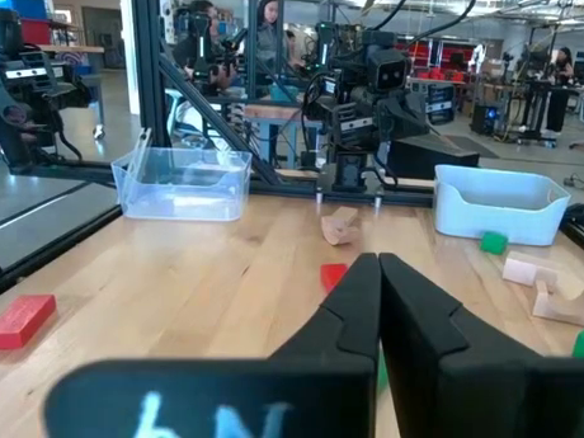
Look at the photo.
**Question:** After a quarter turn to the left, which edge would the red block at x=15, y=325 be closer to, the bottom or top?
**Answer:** Bottom.

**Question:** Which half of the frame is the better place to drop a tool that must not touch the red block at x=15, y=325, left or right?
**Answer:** Right.

